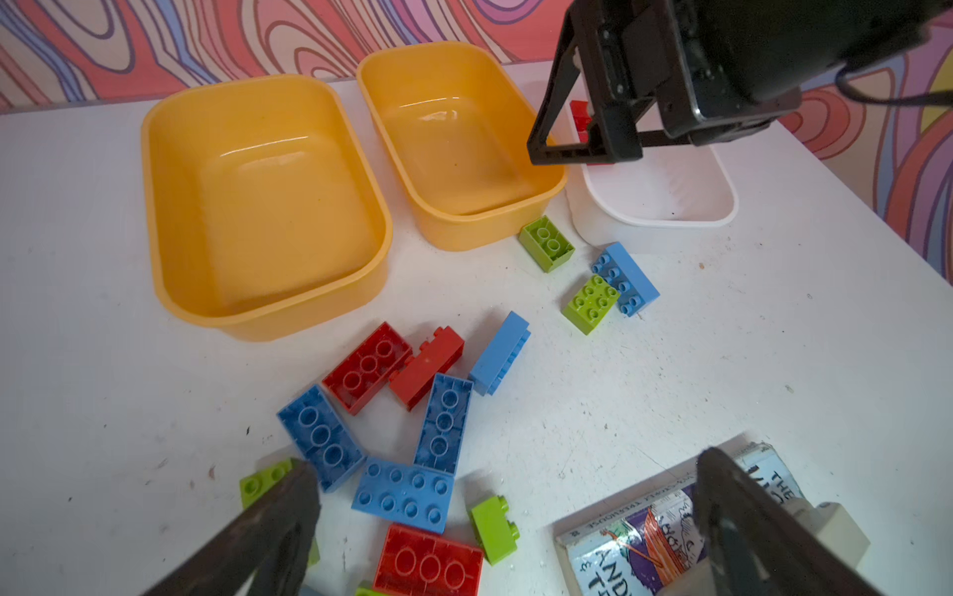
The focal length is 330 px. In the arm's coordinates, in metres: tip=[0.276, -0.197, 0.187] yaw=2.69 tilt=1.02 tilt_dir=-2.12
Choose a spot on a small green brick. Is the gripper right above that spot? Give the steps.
Small green brick: at (546, 242)
Where the gripper would land: (442, 499)
Error right in the image ≈ 0.097 m
Error up in the image ≈ 0.215 m
Image right, in the arm's axes = (cos(yaw), sin(yaw)) = (cos(2.69), sin(2.69)) = (-0.900, 0.436)
Image up, in the arm's axes = (-sin(yaw), cos(yaw)) = (-0.436, -0.900)
Move = error right · image right + error up · image up = 0.097 · (-0.900, 0.436) + 0.215 · (-0.436, -0.900) = (-0.181, -0.151) m
Target = tip + move = (0.276, -0.197) + (-0.181, -0.151) = (0.095, -0.348) m
Distance to move = √((-0.181)² + (-0.151)²) = 0.236 m
Lined up (within 0.02 m)? 0.236 ≥ 0.02, so no
